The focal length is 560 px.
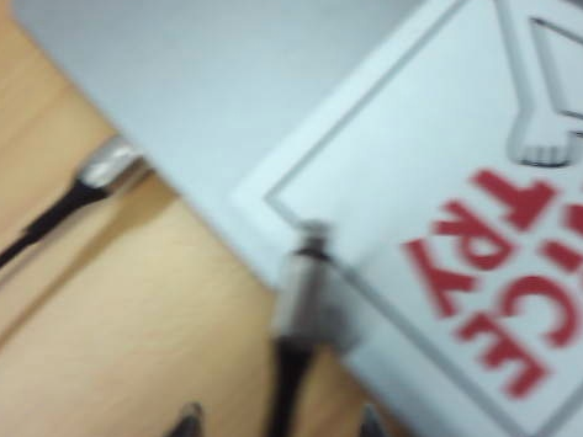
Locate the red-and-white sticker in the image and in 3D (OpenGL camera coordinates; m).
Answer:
(505,257), at (0.043, -0.008, -0.109)

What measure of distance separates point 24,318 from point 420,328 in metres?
0.124

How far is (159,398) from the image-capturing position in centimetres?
14.8

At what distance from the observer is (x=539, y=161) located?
0.377 ft

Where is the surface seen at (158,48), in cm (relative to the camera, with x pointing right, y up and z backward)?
(-4.0, 5.1, -17.0)

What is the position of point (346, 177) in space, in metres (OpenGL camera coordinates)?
(0.013, 0.010, -0.130)

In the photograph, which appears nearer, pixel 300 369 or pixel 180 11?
pixel 300 369

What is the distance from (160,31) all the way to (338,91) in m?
0.065

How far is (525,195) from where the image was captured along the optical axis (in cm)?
11.3

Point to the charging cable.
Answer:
[277, 405]

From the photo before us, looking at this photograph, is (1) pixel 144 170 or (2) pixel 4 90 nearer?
(1) pixel 144 170

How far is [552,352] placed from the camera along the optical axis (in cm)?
10.0

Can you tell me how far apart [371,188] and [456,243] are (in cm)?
2.3

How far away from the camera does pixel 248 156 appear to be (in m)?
0.142

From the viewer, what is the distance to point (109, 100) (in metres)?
0.168

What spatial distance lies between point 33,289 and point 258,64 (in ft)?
0.319

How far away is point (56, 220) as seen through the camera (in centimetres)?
17.0

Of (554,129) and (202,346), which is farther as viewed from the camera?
(202,346)

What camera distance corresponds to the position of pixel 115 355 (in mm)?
158
